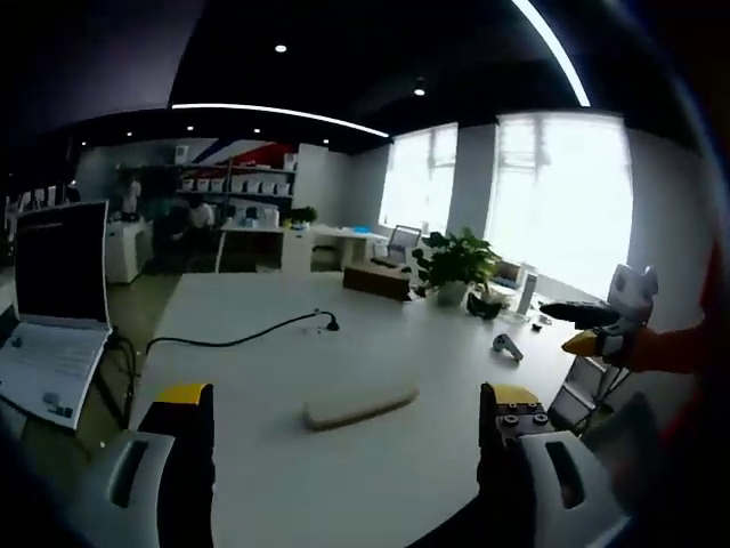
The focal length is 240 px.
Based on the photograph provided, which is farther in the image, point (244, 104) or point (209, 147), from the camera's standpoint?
point (209, 147)

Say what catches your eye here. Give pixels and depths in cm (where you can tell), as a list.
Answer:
- black cable (240, 339)
- small white handset (508, 346): 66.8 cm
- cardboard box (376, 280): 109.2 cm
- open laptop (51, 308)
- long cream cutlery case (359, 405): 41.6 cm
- white table (285, 468): 26.6 cm

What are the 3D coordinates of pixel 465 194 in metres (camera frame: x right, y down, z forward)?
(1.437, -1.089, 2.840)

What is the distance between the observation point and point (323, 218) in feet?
19.057

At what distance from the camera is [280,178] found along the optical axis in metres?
5.059

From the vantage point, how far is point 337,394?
45.4 centimetres

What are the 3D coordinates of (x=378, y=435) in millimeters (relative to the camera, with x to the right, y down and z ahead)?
(37, 280, 361)

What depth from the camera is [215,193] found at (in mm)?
4457

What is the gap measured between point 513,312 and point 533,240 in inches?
62.79

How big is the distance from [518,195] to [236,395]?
302.2 centimetres

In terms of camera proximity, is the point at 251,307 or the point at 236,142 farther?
the point at 236,142

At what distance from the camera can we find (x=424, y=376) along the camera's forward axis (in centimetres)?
54.9

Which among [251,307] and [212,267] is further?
[212,267]

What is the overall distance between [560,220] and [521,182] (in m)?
0.668

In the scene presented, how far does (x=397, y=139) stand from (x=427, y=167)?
117.2 cm

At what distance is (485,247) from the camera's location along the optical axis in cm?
101.2

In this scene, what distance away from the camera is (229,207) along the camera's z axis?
15.399 feet

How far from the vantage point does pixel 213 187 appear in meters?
4.412
